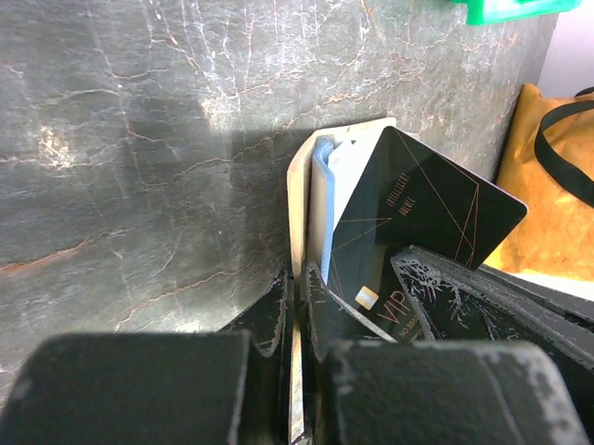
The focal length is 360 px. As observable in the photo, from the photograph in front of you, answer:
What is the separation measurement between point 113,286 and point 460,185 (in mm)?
123

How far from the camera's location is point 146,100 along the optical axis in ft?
0.376

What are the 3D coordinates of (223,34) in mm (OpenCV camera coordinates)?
(-28, -67, 129)

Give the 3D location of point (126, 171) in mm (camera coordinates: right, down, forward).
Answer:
(-57, -17, 116)

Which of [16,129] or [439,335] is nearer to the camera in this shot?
[16,129]

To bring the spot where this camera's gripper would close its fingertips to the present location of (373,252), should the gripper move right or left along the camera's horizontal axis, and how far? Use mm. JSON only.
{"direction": "right", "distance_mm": 32}

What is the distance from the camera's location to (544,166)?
49.7cm

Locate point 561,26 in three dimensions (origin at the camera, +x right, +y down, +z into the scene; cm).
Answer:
(45.0, -34.4, 62.7)

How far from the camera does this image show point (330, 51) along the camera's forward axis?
17.8 cm

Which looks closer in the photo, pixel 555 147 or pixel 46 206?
pixel 46 206

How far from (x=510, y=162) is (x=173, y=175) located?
54.2cm

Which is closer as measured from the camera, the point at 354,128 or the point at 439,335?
the point at 439,335

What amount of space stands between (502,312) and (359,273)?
60mm

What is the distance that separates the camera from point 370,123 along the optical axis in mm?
224

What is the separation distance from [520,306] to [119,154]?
5.47 inches

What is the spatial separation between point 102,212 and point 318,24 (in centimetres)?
12.4

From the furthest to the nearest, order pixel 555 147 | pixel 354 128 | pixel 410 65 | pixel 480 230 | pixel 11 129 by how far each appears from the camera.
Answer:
1. pixel 555 147
2. pixel 410 65
3. pixel 354 128
4. pixel 480 230
5. pixel 11 129

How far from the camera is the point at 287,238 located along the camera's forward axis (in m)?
0.194

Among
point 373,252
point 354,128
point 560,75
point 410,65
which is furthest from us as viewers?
point 560,75

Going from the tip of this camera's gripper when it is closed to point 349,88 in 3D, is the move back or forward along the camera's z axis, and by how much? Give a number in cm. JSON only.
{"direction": "forward", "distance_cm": 5.0}

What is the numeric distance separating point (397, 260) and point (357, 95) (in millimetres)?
109

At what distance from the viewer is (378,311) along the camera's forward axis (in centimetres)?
16.5

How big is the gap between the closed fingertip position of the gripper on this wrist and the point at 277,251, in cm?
4.3

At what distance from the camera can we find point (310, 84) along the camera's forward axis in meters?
0.173

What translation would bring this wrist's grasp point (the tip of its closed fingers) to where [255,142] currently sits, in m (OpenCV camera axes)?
(-0.018, -0.055, 0.007)

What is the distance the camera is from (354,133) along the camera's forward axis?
21.1 centimetres

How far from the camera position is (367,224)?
15.1 centimetres
